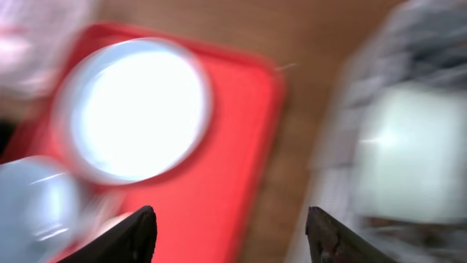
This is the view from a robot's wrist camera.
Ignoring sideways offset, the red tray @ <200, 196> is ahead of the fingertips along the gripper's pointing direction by 0.15 m.
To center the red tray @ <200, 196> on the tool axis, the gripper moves 0.04 m left and 0.12 m down.
